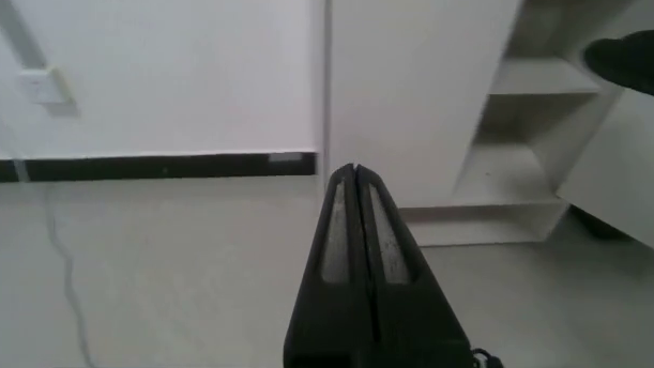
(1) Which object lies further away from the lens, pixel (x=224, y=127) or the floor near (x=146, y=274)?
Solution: Pixel (x=224, y=127).
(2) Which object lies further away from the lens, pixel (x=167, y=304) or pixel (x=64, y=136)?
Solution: Pixel (x=64, y=136).
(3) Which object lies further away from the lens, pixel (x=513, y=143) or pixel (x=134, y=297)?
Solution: Pixel (x=513, y=143).
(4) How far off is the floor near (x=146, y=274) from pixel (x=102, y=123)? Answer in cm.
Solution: 39.6 centimetres.
